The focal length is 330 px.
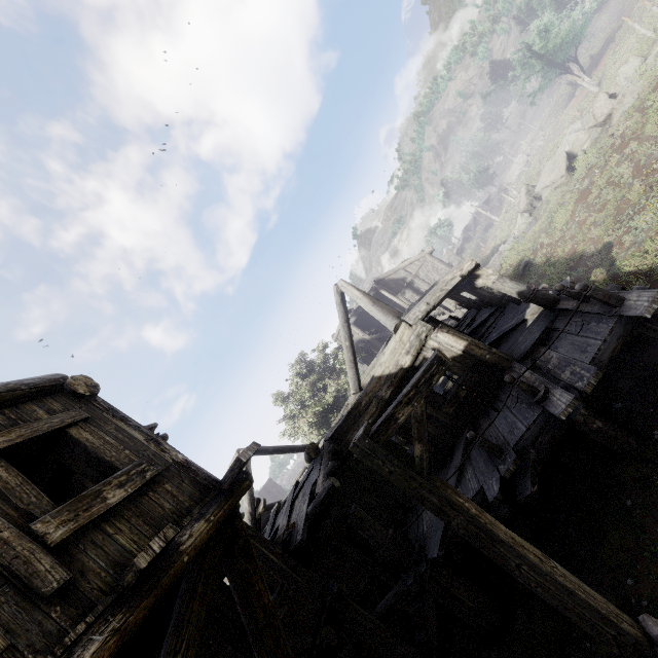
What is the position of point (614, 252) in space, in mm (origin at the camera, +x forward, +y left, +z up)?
(11055, -9586, 2574)

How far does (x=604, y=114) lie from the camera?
68.1 ft

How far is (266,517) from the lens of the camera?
19000 mm

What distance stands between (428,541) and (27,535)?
7.54 m

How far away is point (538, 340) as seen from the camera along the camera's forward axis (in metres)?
8.59

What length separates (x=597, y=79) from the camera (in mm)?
36500

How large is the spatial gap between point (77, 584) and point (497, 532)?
403 cm

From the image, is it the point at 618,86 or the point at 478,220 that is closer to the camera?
the point at 618,86

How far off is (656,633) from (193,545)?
4887mm

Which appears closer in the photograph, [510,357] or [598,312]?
[598,312]

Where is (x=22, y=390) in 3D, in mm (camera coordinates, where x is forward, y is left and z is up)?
(4199, 3917, -781)

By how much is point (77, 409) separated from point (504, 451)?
762 centimetres

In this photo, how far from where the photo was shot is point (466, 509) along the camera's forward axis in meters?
3.59

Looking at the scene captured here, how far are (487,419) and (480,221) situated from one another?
7895cm

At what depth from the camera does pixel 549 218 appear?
1798cm

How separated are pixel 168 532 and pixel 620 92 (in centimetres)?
3095

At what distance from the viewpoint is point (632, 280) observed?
9602 mm

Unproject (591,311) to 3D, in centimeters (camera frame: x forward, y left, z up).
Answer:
(701, -560, 38)

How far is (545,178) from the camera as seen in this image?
25.0 metres

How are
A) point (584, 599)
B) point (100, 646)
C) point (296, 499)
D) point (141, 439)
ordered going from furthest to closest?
point (296, 499)
point (141, 439)
point (584, 599)
point (100, 646)

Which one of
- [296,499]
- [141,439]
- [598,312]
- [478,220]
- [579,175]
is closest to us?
[141,439]

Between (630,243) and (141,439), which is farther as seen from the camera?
(630,243)

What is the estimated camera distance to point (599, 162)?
48.9ft
